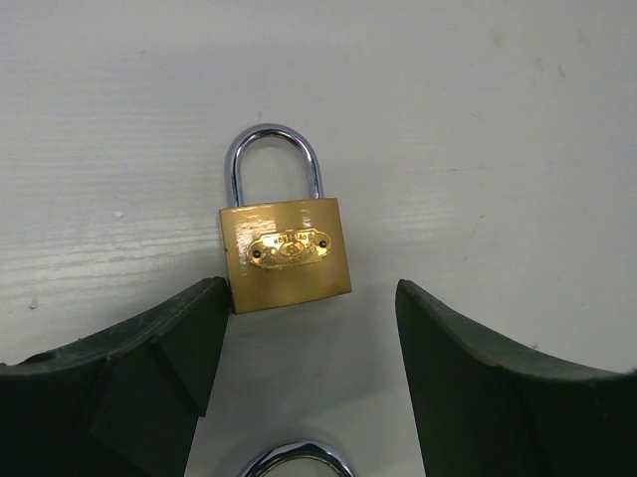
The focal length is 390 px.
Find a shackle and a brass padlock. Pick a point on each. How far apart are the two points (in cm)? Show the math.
Shackle: at (260, 131), depth ≈ 16.2 cm
Brass padlock: at (286, 258), depth ≈ 15.0 cm
Gap in the image plane ≈ 5.4 cm
Depth gap = 16.2 − 15.0 = 1.2 cm
Distance = √(gap in the image plane² + depth gap²) = √(5.4² + 1.2²) = 5.5 cm
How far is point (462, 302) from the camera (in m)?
0.189
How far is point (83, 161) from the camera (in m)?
0.144
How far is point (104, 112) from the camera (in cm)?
14.7
